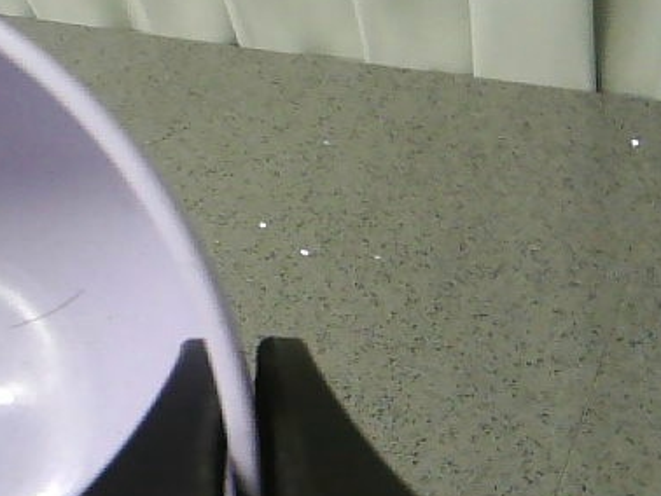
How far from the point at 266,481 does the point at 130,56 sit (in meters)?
0.781

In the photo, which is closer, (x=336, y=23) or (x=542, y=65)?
(x=542, y=65)

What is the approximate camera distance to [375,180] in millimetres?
646

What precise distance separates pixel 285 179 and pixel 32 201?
1.692 feet

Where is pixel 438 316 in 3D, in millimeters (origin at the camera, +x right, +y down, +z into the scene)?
(66, 43, 555)

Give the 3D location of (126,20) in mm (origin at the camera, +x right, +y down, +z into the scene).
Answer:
(-210, -237, 864)

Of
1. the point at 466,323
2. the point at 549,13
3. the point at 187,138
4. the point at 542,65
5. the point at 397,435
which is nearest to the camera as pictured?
the point at 397,435

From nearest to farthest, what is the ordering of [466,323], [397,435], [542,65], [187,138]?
[397,435] < [466,323] < [542,65] < [187,138]

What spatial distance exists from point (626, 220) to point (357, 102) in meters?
0.235

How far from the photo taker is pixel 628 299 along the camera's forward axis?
1.769 ft

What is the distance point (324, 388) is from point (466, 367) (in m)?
0.437

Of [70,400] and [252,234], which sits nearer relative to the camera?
[70,400]

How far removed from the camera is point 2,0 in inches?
36.03

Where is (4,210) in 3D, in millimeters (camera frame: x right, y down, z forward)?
(-61, -7, 155)

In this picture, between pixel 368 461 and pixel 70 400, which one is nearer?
pixel 368 461

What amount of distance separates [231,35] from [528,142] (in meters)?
0.307

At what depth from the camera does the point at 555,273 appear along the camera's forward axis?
56.2 cm

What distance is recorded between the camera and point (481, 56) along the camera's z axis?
686 millimetres

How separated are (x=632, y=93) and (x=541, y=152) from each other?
88 millimetres

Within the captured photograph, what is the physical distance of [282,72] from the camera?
756 millimetres

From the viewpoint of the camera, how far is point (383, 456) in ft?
1.642

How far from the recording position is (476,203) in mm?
612

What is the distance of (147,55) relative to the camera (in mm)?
818
